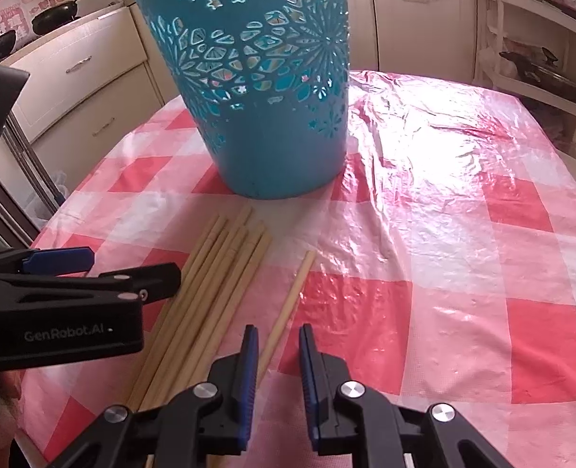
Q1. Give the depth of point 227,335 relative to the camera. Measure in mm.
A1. It's about 142 mm away.

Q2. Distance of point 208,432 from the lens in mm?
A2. Looks like 61 mm.

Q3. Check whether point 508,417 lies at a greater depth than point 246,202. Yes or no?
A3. No.

